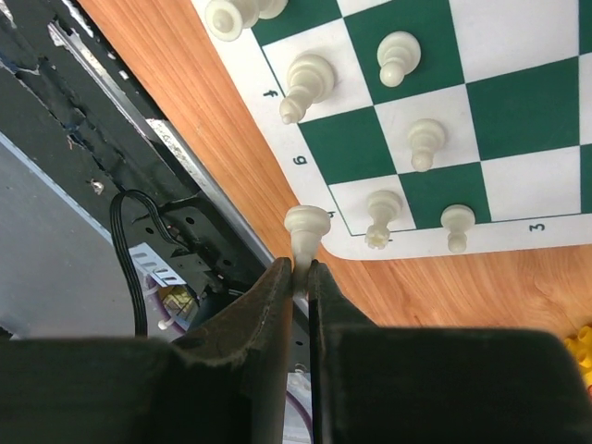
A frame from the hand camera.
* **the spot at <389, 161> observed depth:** 0.18 metres
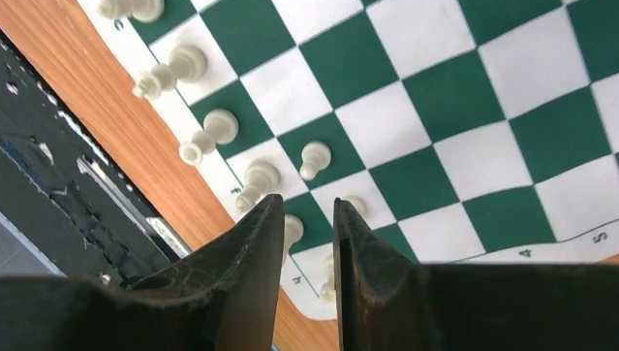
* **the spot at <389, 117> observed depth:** 0.21 metres
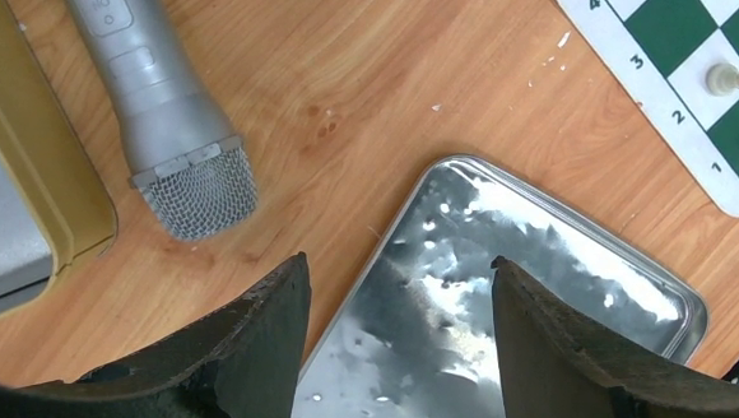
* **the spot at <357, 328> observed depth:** 0.28 metres
